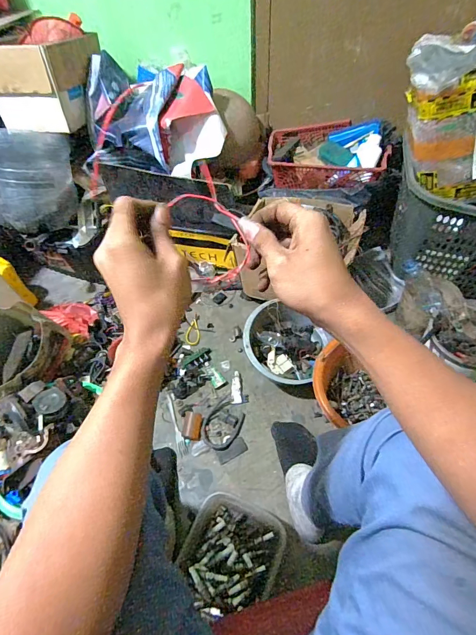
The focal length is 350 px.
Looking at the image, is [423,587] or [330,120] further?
[330,120]

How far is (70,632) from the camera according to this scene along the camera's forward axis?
0.700 ft

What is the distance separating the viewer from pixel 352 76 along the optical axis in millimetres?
999

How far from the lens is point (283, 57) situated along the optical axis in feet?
3.33

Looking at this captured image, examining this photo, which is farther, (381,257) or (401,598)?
(381,257)

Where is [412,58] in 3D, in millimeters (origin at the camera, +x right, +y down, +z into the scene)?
(374, -553, 746)

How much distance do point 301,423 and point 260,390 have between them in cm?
13.2

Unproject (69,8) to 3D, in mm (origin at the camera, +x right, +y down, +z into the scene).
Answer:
(-484, -888, 1003)

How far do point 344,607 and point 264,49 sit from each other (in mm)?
1254

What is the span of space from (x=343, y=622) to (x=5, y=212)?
3.595 ft

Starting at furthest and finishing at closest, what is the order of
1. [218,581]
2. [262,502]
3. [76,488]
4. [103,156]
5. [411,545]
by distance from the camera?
[103,156] → [262,502] → [218,581] → [411,545] → [76,488]

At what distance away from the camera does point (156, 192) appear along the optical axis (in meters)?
0.98

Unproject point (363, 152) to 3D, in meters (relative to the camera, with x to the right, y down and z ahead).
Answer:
(0.352, -0.460, 0.976)

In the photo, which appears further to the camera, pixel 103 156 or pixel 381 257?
pixel 381 257

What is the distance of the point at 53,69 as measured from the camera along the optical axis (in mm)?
825

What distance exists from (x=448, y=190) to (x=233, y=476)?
2.883ft

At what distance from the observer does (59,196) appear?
3.362 ft

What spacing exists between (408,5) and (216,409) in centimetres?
110.7

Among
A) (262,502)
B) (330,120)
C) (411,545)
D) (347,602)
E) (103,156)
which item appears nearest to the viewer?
(411,545)

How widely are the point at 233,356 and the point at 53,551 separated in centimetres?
74.6

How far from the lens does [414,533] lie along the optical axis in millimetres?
316

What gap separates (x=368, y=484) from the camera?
0.38m

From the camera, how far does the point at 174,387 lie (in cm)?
91.7
